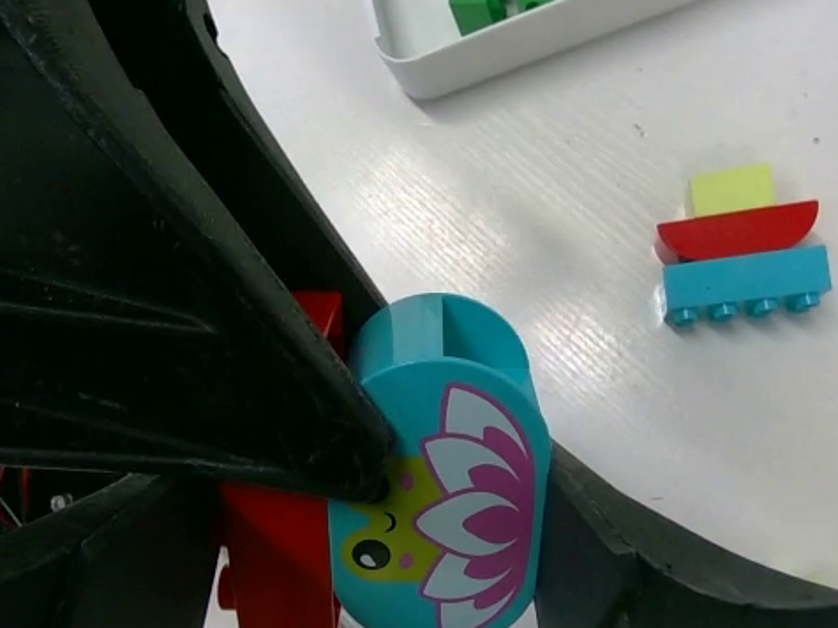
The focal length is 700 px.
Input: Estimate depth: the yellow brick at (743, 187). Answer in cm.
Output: 29.1cm
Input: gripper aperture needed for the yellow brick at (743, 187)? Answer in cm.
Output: 1.8cm
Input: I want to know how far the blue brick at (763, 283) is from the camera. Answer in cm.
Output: 28.5cm
